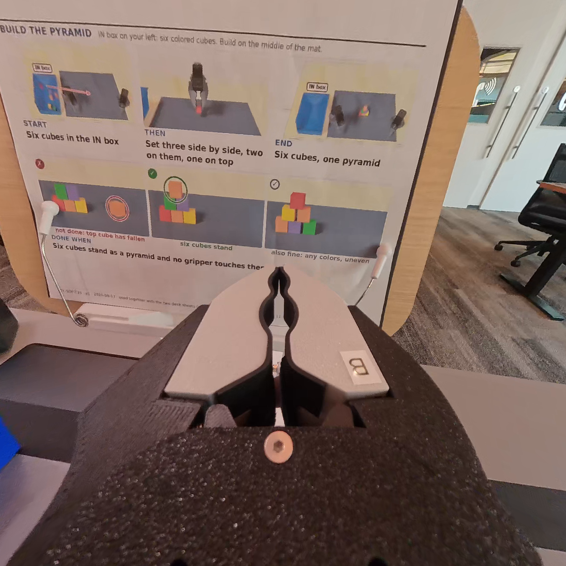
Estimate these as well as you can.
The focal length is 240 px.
Depth reading at the spot at pixel (401, 363)? Roughly is fine. Use a full sentence.
Measured from the camera, the spot at pixel (401, 363) is 73 millimetres away.
Let me know the depth of the grey table at (505, 429). Roughly is fine. Use a full sentence.
The range from the camera to the grey table at (505, 429) is 301 millimetres.
How far back from the lens is the blue box at (7, 444)? Roughly is fine. Use a full sentence.
Measured from the camera, the blue box at (7, 444) is 237 millimetres away.
From this vantage point, how far off is the dark mat at (46, 383)? Roughly is fine. Use a full sentence.
In this image, the depth of the dark mat at (46, 383) is roughly 315 millimetres.
Compare the depth of the spot at pixel (330, 12) and the spot at pixel (434, 317); which is closer to the camera? Use a full sentence.
Of the spot at pixel (330, 12) and the spot at pixel (434, 317), nearest the camera position is the spot at pixel (330, 12).
Measure how much further back the spot at pixel (455, 236) is relative to the spot at pixel (384, 54). Roughly is fine. Use a full sentence.
The camera's distance to the spot at pixel (455, 236) is greater than its distance to the spot at pixel (384, 54) by 2729 millimetres.
please estimate depth for the spot at pixel (417, 375)
Roughly is fine. Use a full sentence.
The picture puts the spot at pixel (417, 375) at a depth of 70 millimetres.
What's the spatial distance between the grey table at (505, 429) and the spot at pixel (384, 54)? Roughly is fine. Use a full sentence.
From the grey table at (505, 429) to the spot at pixel (384, 54) it is 420 millimetres.
